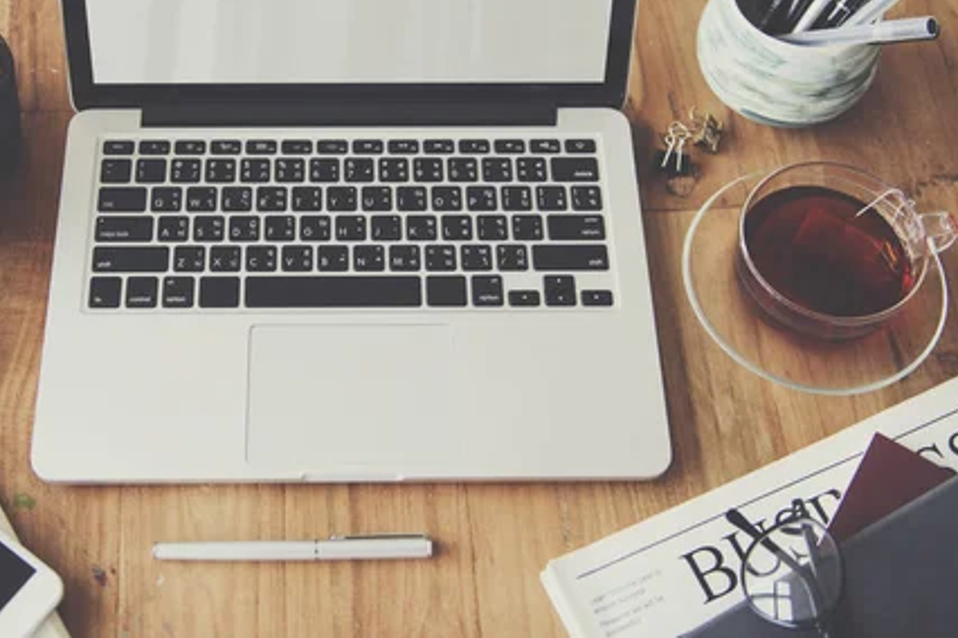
longest side of the pen located at <302, 549> (m)	0.138
width of the glass teacup in scene (m)	0.092
physical length of the laptop keyboard (m)	0.269
width of the glass saucer in scene (m)	0.135
